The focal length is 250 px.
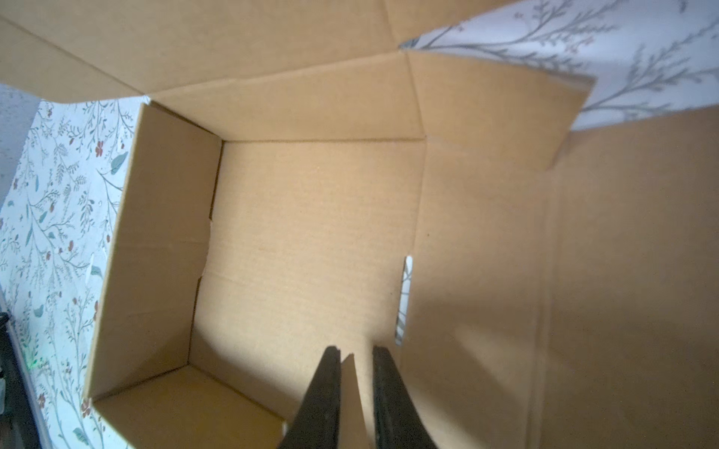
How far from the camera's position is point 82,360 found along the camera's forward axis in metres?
0.239

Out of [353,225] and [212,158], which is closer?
[353,225]

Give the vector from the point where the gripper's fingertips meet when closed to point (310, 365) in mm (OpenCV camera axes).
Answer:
(-26, 23, 41)

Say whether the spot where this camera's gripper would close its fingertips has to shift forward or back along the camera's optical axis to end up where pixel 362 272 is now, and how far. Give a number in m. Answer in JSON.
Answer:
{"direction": "forward", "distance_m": 0.033}

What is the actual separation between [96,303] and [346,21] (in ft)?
1.073

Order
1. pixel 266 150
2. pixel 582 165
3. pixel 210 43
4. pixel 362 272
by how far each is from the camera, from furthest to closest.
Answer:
pixel 266 150
pixel 362 272
pixel 582 165
pixel 210 43

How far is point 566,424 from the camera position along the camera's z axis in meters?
0.092

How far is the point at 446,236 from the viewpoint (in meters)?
0.112

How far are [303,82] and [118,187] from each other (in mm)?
270

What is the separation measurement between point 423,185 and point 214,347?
0.164 metres

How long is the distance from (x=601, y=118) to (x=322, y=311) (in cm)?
14.4

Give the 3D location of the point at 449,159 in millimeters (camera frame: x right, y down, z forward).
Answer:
(41, -25, 111)

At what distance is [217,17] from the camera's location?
0.211 ft

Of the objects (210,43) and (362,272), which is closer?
(210,43)

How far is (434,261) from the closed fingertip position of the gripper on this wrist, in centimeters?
5.1

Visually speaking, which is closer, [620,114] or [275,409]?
[620,114]

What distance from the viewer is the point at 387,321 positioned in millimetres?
122

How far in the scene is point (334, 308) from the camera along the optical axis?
13.3cm

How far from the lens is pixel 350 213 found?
13.1cm

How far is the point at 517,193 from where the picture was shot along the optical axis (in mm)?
101

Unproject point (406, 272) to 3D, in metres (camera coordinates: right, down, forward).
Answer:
(0.024, 0.024, 0.119)

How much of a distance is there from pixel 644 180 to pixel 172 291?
239mm

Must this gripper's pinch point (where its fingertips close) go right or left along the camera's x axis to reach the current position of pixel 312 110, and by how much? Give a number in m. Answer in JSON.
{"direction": "left", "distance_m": 0.019}

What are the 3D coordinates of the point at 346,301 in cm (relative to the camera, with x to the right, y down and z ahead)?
(-0.5, 4.0, 13.1)

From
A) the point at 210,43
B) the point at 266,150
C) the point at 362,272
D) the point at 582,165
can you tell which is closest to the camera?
the point at 210,43

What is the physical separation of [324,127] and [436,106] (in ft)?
0.183

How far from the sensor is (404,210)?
120 mm
